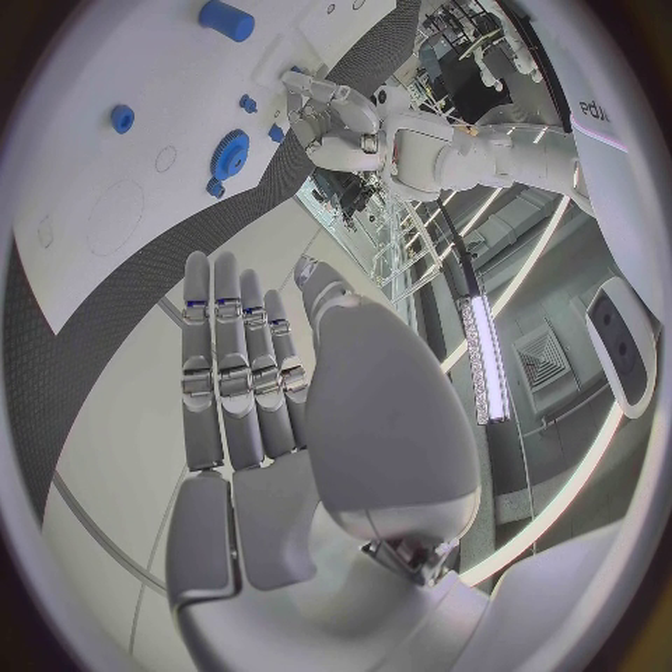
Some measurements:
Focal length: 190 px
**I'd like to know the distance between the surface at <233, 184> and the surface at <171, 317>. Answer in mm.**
647 millimetres

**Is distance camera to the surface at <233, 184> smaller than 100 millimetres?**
no

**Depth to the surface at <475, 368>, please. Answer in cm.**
53.5 centimetres

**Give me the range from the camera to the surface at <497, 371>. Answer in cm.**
47.6 centimetres

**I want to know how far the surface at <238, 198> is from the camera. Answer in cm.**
32.6 centimetres

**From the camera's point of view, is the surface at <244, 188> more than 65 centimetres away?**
no

